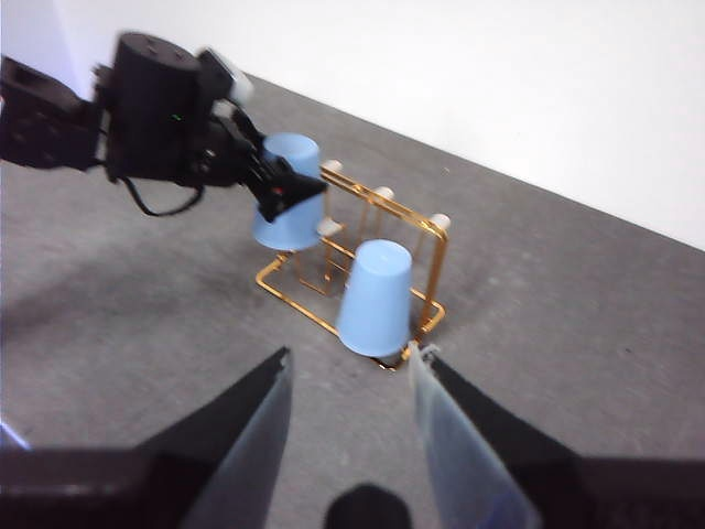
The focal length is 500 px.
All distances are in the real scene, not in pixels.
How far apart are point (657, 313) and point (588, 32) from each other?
0.404m

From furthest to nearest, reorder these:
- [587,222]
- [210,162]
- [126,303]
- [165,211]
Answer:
[587,222] → [165,211] → [126,303] → [210,162]

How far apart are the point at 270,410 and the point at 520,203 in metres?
0.794

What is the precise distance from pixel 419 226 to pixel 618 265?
0.407 metres

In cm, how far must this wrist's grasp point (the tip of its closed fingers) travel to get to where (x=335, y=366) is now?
44.6

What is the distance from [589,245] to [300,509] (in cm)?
56.9

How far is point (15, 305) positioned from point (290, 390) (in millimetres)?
610

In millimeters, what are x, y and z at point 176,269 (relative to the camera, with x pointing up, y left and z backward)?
(-9, 243, -654)

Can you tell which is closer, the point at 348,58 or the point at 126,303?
the point at 126,303

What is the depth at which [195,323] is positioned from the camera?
23.38 inches

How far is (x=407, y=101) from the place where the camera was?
93.2 cm

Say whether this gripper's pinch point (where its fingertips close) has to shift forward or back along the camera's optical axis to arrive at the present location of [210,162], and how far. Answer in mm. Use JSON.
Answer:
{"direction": "forward", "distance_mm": 302}

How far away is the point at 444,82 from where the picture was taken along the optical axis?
871 millimetres

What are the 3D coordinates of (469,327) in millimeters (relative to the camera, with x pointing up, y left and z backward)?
(-82, -137, -628)

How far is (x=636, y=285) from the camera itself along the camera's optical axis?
707mm

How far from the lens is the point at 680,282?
0.719 meters

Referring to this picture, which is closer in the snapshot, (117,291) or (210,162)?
(210,162)

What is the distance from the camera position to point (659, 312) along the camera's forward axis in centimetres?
67.3

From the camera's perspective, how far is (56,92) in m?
0.364

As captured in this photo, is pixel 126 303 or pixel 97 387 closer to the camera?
pixel 97 387

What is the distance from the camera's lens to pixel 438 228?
0.489 metres

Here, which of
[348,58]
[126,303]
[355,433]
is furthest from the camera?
[348,58]

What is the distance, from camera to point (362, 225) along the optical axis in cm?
73.6

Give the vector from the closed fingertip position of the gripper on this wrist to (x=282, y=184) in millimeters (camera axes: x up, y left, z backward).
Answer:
(100, 75, -336)

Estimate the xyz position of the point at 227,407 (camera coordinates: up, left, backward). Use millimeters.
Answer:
(-27, 25, -93)

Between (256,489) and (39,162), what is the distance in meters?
0.384

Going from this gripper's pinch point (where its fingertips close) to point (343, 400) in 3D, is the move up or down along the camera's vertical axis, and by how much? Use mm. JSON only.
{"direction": "down", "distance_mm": 123}
